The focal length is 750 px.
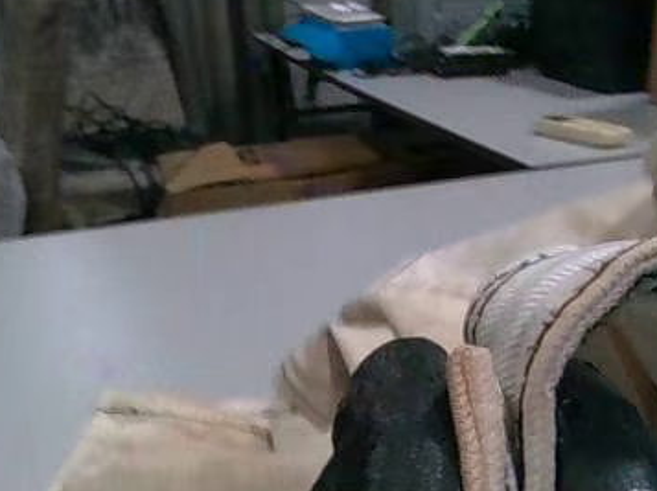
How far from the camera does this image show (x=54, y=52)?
49.19 inches

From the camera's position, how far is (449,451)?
6.5 cm

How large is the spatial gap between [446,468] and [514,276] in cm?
3.1

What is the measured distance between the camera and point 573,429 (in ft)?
0.214

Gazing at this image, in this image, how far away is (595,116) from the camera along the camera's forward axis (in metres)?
0.928

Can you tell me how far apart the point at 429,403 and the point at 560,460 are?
1.3cm

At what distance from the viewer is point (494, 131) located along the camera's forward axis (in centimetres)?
88.7

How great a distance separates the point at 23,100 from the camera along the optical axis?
1244 millimetres

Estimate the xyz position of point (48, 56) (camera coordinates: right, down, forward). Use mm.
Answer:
(-426, -288, 1242)

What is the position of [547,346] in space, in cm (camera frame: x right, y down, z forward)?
(2.2, 1.0, 7.2)

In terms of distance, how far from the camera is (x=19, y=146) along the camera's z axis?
126.1cm

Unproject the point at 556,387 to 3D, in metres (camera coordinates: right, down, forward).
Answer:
(0.022, 0.014, 0.069)

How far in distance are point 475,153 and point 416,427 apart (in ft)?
2.688

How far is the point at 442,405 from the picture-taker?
7.0 centimetres

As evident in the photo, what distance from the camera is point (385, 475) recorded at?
61 millimetres
